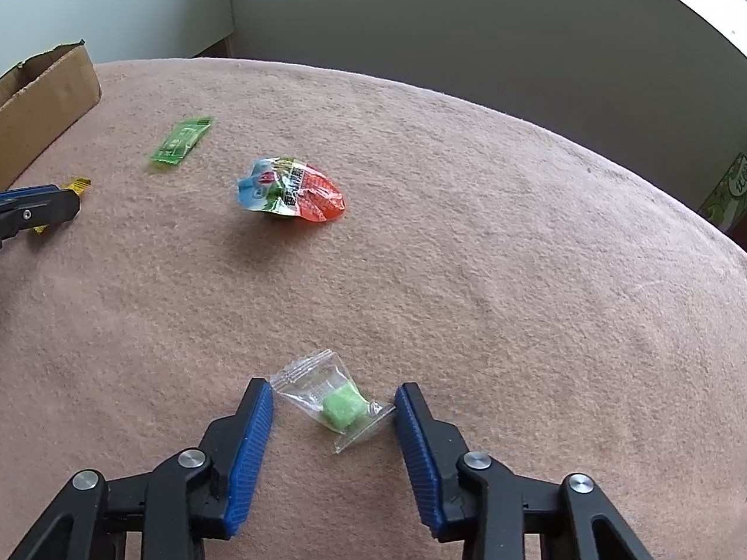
Operator: To reach the green candy at pixel (337, 405) starting at the green wrapper, which would be the wrong way to move in the image, left or right?
1. left 2. right
Robot: 1. left
Operator: In a horizontally mirrored copy of this shot, the green candy at pixel (337, 405) sits on which side of the green wrapper, right or left?
1. left 2. right
Robot: 1. left
Operator: If the picture loses rows of pixels from its top, does the green wrapper outlast the green candy at pixel (337, 405)?
1. yes 2. no
Robot: 2. no
Operator: Would the green wrapper need a longer hook than the green candy at pixel (337, 405) to pull it in to the camera?
1. no 2. yes
Robot: 2. yes
